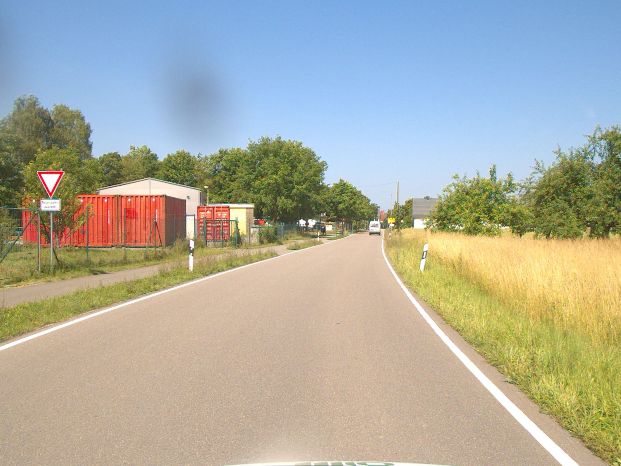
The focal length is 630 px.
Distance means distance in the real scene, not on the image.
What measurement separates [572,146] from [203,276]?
1212 inches

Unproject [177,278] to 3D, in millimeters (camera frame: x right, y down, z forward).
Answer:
(-3765, 1230, 17794)

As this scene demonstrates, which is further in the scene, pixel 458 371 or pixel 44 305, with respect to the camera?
pixel 44 305

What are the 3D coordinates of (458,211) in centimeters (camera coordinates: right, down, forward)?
(997, -141, 4221)

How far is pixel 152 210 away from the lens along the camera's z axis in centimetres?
3263

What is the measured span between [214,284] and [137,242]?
1737 centimetres

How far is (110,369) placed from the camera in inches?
264

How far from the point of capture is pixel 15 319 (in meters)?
9.72

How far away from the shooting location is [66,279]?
58.7 ft

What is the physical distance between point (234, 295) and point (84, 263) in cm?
875

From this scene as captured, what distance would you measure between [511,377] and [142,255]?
22101 mm

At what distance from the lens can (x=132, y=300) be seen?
1288cm

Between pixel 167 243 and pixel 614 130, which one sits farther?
pixel 614 130

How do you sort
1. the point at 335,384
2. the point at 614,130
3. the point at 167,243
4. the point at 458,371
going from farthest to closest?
the point at 614,130
the point at 167,243
the point at 458,371
the point at 335,384

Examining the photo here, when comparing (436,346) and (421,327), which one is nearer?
(436,346)

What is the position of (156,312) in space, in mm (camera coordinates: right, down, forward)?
(-2721, 1333, 11099)

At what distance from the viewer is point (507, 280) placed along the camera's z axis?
49.0ft

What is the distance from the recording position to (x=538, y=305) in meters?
11.9

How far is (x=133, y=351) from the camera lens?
7.68 m

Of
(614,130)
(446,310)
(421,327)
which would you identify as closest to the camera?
(421,327)

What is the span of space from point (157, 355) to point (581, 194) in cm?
3820

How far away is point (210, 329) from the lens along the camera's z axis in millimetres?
9256

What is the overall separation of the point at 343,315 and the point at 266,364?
400 centimetres
